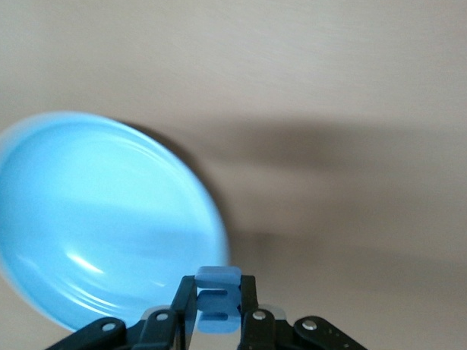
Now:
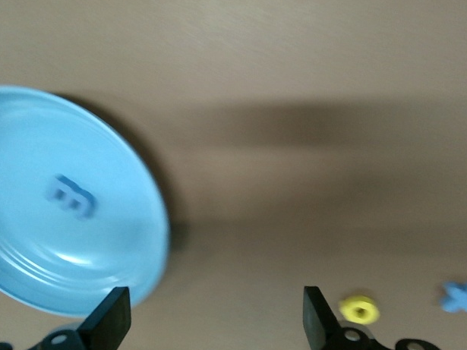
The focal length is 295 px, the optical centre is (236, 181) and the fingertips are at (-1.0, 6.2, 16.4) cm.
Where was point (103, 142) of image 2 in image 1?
[150, 162]
